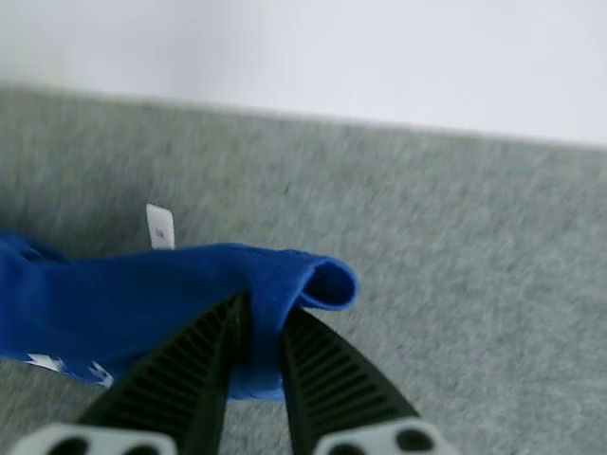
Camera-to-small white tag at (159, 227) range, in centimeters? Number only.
39.1
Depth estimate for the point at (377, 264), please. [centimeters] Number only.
36.5
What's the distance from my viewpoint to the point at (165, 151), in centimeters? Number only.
43.1
